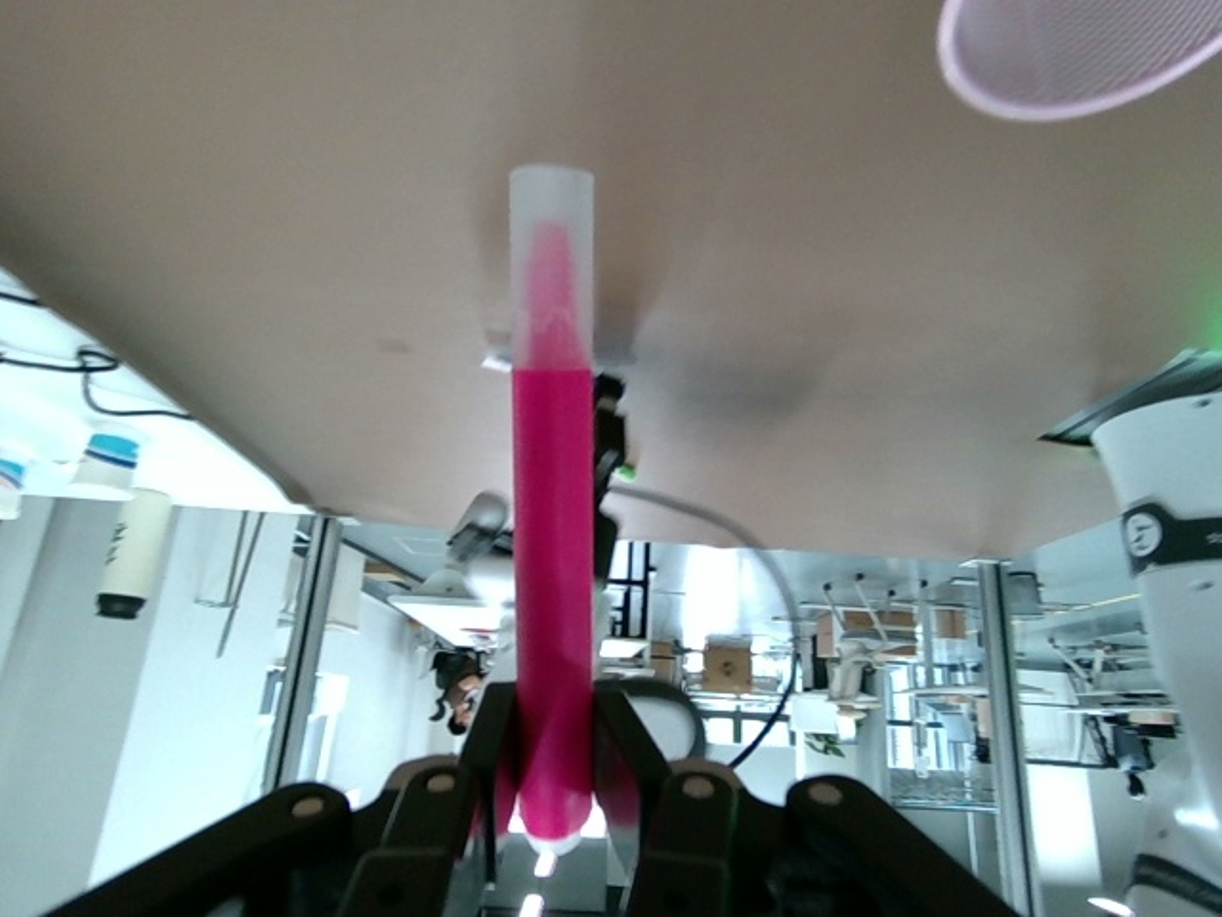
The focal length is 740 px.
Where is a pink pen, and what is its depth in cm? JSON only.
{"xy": [548, 195], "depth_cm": 13.7}
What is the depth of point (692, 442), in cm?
82.2
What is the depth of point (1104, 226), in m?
0.439
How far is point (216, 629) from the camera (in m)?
2.588
